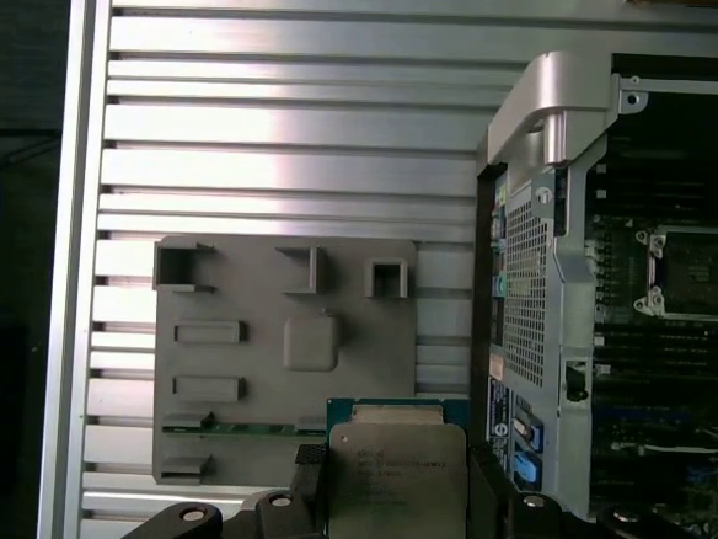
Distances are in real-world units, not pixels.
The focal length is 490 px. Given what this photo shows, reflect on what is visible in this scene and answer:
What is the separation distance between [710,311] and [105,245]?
507 millimetres

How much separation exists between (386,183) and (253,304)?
0.499ft

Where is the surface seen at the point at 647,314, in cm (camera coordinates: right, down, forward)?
(23.1, 3.6, 38.5)

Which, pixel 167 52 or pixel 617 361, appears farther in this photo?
pixel 167 52

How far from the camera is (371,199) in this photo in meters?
0.420

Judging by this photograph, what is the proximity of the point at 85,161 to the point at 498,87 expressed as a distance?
36.9cm

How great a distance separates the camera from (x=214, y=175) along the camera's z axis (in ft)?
1.397

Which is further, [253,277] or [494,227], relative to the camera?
[253,277]

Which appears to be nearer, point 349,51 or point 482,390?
point 482,390

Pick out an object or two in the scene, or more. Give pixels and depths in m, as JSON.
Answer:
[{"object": "cpu", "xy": [397, 484], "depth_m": 0.149}]

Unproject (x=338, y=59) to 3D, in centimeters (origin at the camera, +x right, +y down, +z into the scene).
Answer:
(-1.8, -18.3, 42.7)

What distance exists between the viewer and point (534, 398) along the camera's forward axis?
0.279 metres

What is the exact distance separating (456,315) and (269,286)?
0.159 metres

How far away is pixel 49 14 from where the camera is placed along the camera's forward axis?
1336 mm

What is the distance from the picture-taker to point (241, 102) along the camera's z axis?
1.406ft

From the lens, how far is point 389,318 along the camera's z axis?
0.408m

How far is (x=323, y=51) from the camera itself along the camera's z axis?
1.403 ft

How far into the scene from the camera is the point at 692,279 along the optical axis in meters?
0.383
